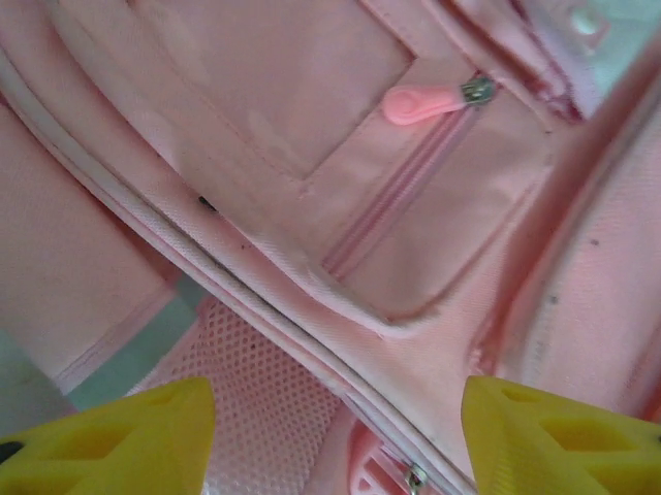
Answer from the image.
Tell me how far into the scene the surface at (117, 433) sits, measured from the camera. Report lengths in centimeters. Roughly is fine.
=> ~7 centimeters
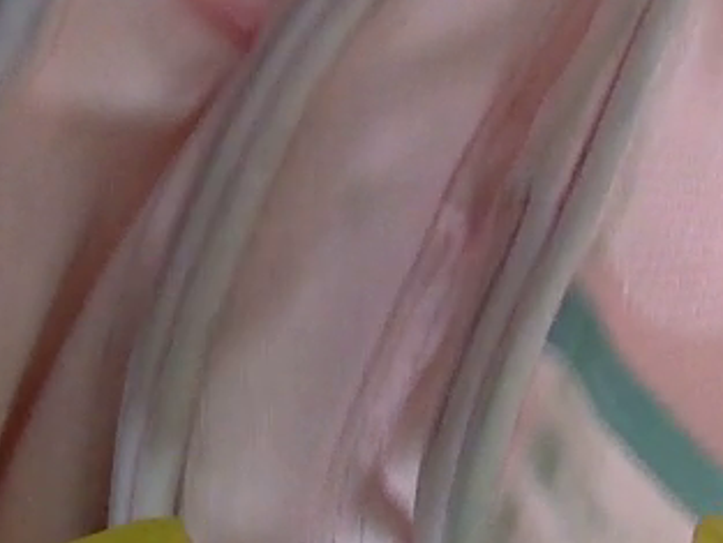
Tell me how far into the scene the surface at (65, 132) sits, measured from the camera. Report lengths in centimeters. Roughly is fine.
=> ~12 centimeters
